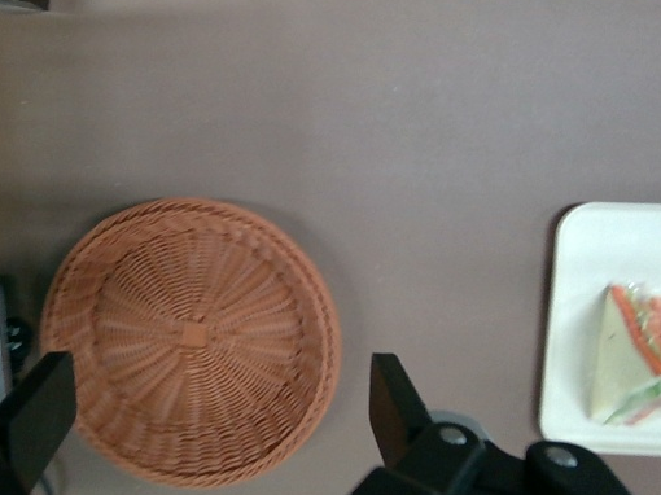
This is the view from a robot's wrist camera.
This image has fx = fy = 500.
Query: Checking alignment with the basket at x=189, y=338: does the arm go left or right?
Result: left
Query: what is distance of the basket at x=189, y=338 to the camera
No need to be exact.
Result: about 20 inches
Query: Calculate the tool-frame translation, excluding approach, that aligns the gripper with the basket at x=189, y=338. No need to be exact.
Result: left: 2 inches; down: 6 inches
